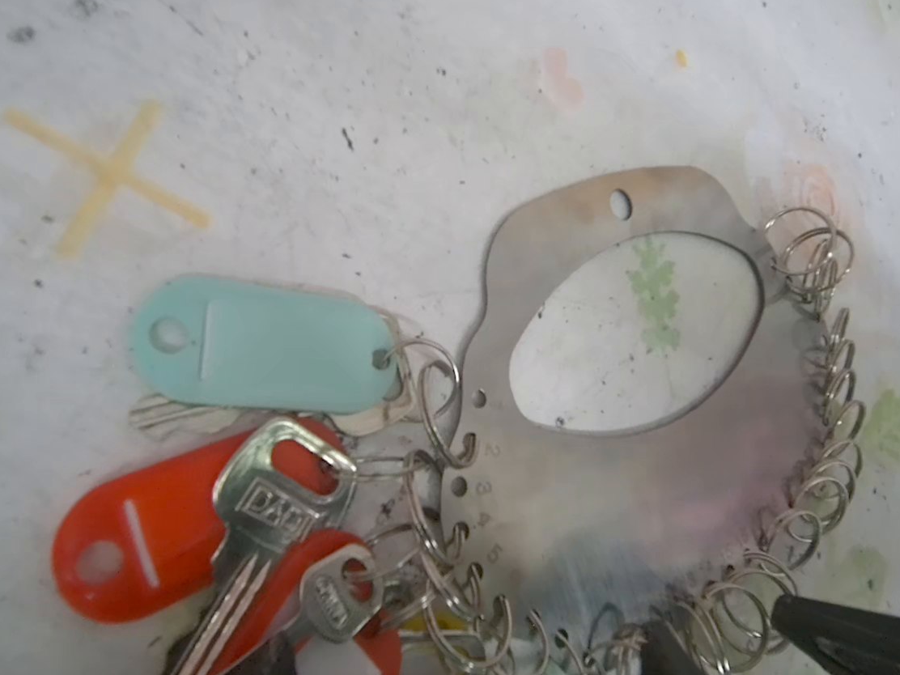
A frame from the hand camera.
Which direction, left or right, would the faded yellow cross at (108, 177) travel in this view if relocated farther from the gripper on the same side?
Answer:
left
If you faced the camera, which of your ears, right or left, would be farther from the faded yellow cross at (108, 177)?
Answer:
left
